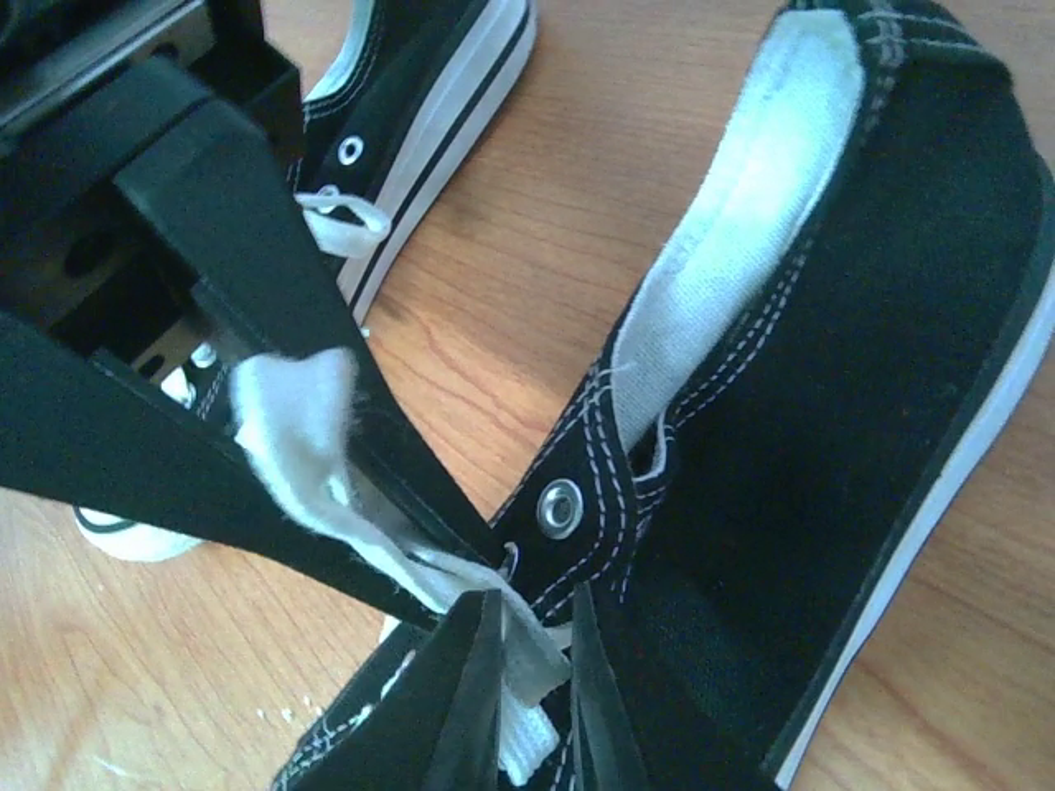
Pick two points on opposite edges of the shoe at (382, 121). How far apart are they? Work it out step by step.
Real span ≈ 5.4 cm
Edges: (320, 82), (455, 167)
Span in the image = √((455 - 320)² + (167 - 82)²) = 160 px
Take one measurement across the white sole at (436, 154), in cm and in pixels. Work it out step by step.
Real span ≈ 2.0 cm
Edges: (408, 136), (455, 167)
Span in the image = √((455 - 408)² + (167 - 136)²) = 56 px
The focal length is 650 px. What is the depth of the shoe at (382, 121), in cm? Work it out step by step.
Depth = focal length × real span / span in the image = 650 × 5.4 / 160 = 21.9 cm
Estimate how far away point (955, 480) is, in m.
0.112
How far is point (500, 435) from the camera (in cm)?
18.8
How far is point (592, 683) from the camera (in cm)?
6.8
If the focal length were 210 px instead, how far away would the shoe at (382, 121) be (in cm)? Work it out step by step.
Depth = focal length × real span / span in the image = 210 × 5.4 / 160 = 7.1 cm
